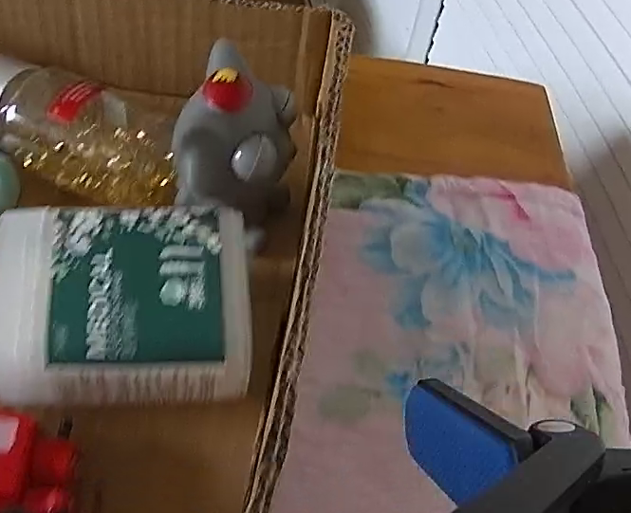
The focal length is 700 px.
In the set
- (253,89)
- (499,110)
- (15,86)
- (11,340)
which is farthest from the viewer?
(499,110)

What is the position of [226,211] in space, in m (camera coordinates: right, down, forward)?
(-0.030, -0.015, 0.238)

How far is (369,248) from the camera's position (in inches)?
12.39

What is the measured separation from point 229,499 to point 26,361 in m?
0.081

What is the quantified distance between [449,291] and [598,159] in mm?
256

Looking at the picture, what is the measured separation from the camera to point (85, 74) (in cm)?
33.1

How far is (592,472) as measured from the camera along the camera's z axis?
87 mm

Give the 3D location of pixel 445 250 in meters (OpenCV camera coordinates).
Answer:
(0.059, -0.002, 0.318)

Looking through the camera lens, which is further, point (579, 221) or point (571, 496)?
point (579, 221)

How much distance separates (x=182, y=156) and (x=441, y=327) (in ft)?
0.430

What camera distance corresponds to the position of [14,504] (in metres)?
0.186

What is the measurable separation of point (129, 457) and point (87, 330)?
0.053m

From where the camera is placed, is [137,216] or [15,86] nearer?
[137,216]

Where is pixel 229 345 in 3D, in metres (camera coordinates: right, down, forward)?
(-0.026, 0.027, 0.213)

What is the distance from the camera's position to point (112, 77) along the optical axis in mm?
333

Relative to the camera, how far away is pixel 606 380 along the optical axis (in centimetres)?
29.0

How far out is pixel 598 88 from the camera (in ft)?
1.587

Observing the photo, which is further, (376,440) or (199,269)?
(376,440)

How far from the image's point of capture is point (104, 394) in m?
0.211

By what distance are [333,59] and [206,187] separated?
84 mm

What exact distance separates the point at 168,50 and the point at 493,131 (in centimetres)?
18.0

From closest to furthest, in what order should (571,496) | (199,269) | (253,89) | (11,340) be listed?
(571,496) → (11,340) → (199,269) → (253,89)

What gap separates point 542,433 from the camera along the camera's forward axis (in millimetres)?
102
